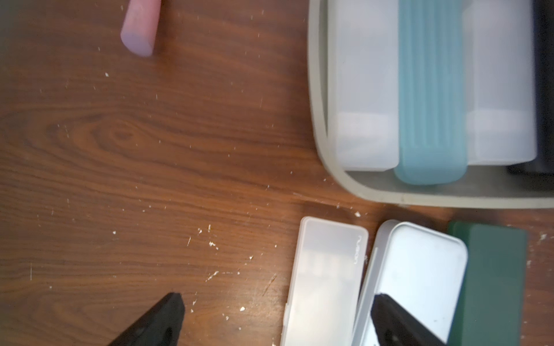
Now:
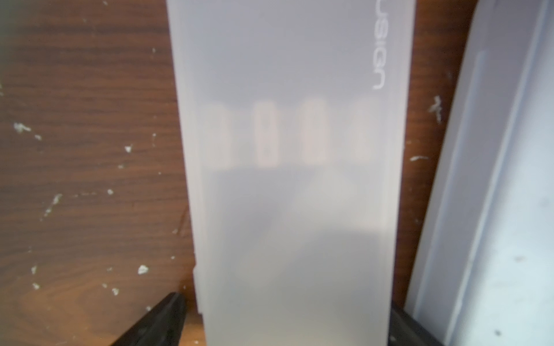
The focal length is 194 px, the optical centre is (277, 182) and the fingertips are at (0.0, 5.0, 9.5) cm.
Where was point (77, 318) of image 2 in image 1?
[204, 329]
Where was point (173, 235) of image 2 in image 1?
[259, 295]
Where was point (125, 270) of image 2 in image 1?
[234, 308]
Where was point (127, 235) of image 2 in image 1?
[240, 292]
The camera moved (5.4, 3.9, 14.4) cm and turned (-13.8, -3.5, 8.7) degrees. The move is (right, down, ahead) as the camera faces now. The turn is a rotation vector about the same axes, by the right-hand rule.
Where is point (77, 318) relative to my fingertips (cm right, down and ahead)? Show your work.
Match in image 1: (204, 329)
Lens distortion: small
Without the rotation = (204, 329) rotated by (13.8, 3.5, -8.7) degrees = (242, 271)
Shift in x = 242 - 77 = 165 px
Pixels from centre = 242 - 277 = -35 px
Depth = (focal length · move right - pixels from centre · move ahead) / shift = (194 · 5.4 - (-35) · 14.4) / 165 = (1047.6 - (-504)) / 165 = 1551.6 / 165 = 9.4 cm
Right of the camera ≈ -9.8 cm
Down from the camera ≈ 6.1 cm
From the fingertips = (right, down, depth) - fingertips = (-9.8, 6.1, 9.4) - (0.0, 5.0, 9.5) = (-9.8, 1.1, -0.1) cm
Would closing now pinch that exact spot? no
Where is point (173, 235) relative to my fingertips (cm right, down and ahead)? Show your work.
Match in image 1: (259, 295)
Lens distortion: small
Without the rotation = (259, 295) rotated by (13.8, 3.5, -8.7) degrees = (284, 240)
Shift in x = 284 - 173 = 111 px
Pixels from centre = 284 - 277 = 7 px
Depth = (focal length · move right - pixels from centre · move ahead) / shift = (194 · 5.4 - 7 · 14.4) / 111 = (1047.6 - 100.8) / 111 = 946.8 / 111 = 8.5 cm
Right of the camera = (x - centre x) · depth / focal length = (173 - 277) · 8.5 / 194 = -4.6 cm
Down from the camera = (y - centre y) · depth / focal length = (235 - 182) · 8.5 / 194 = 2.3 cm
From the fingertips = (right, down, depth) - fingertips = (-4.6, 2.3, 8.5) - (0.0, 5.0, 9.5) = (-4.6, -2.7, -1.0) cm
Would closing now pinch that exact spot? no
